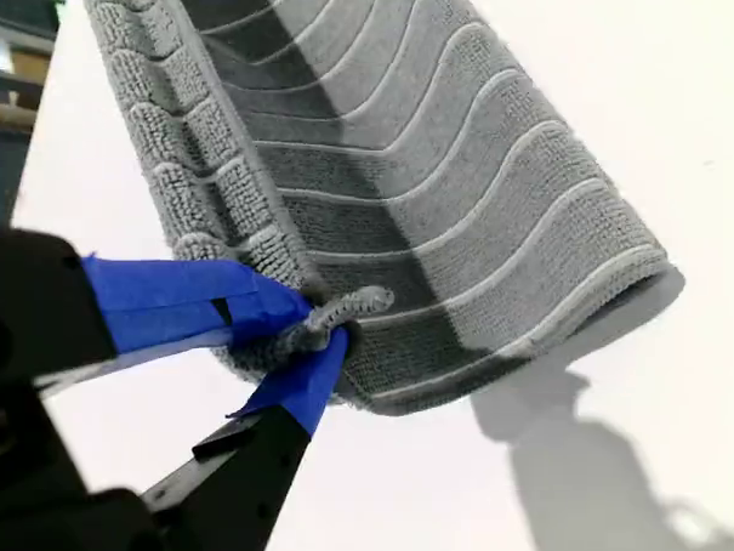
(1) Estimate the true distance between the surface at x=635, y=518 and the surface at x=87, y=395. Tell me briefly.
Solution: Roughly 0.421 meters.
(2) Compute the norm of the vector from the surface at x=647, y=537 to the surface at x=710, y=356. Tell me briefly.
Solution: My estimate is 0.064 meters.
(3) Let me know the depth of the surface at x=647, y=537. Tell me briefly.
Solution: The depth is 0.176 meters.
(4) How far off is the surface at x=521, y=471 from whoever took this picture? Tell me briefly.
Solution: 0.205 meters, roughly.
(5) Could you work out the distance between the surface at x=521, y=471 and the surface at x=318, y=535? Tell me briefly.
Solution: Roughly 0.140 meters in a straight line.
(6) Looking at this photo, what's the depth of the surface at x=602, y=398? Tell me briefly.
Solution: Estimated at 0.183 meters.
(7) please estimate depth for the surface at x=710, y=356
Tell me briefly.
Solution: The surface at x=710, y=356 sits about 0.160 meters away.
